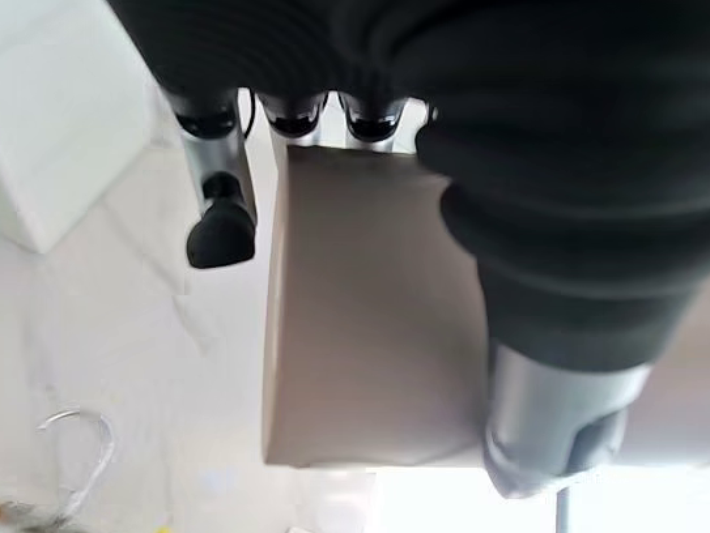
Estimate depth: point 463,365. Use mm. -> 94 mm
For the log: distance between point 374,254 and point 313,329? Use mm. -> 23 mm
Need the closer of point 484,460 and point 375,110 to the camera. -> point 484,460
What's the z-distance of point 313,329 from the camera? Use mm. -> 93 mm
Please report the distance between the lens and point 382,310. Use mm. -> 95 mm
Quick one: depth of point 374,254? Use mm. -> 99 mm
What's the camera's distance to point 608,446? Use mm. -> 79 mm
What's the length of the vector from point 375,110 to point 382,310? Use mm. -> 59 mm
